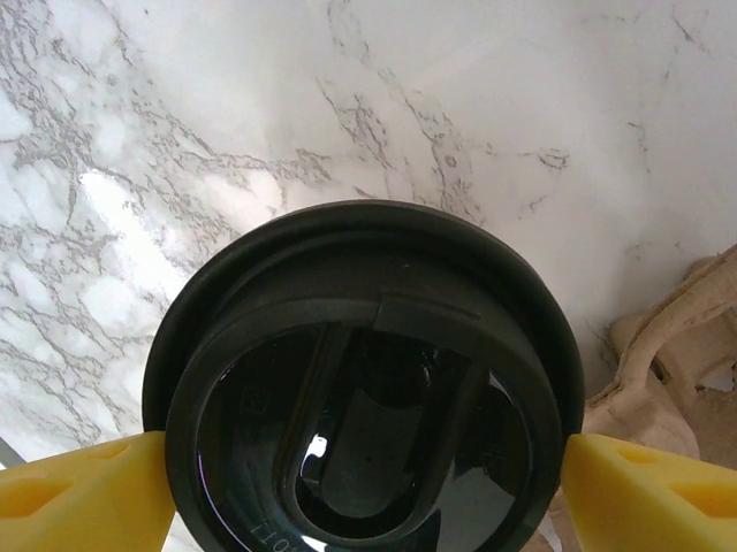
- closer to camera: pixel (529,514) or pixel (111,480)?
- Pixel (111,480) is in front.
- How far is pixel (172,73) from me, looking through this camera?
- Its depth is about 17.4 cm.
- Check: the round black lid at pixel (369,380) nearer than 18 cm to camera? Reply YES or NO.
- YES
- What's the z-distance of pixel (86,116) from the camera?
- Around 17.5 cm.
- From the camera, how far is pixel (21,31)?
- Depth: 16.7 cm.
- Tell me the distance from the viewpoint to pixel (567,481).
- Looks like 9.2 cm.
